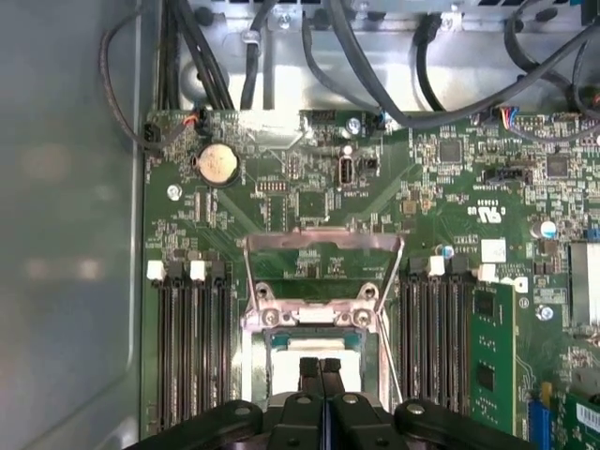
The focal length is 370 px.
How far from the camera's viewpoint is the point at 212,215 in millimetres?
195

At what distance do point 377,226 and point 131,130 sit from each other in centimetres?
12.8

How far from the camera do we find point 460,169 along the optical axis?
0.197 metres

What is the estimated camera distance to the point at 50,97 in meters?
0.122

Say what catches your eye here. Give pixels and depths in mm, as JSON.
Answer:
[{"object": "cpu cover", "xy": [324, 243], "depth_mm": 194}, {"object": "green board", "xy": [442, 187], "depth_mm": 197}]

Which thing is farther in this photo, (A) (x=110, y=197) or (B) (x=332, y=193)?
(B) (x=332, y=193)

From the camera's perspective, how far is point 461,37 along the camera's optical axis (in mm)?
215

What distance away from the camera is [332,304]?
188 millimetres

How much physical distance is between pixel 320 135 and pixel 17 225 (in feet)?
0.456

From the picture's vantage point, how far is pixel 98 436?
0.156m

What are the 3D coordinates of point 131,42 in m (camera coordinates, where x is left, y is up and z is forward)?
(0.083, 0.093, 0.184)

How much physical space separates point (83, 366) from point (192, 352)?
0.056 m

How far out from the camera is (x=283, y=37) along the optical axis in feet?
0.702

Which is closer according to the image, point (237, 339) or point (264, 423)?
point (264, 423)

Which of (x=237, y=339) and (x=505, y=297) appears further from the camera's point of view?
(x=237, y=339)

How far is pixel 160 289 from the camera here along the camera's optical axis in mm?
188

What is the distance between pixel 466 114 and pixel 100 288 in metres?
0.193

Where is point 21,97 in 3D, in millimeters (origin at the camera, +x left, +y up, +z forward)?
(81, 39, 107)
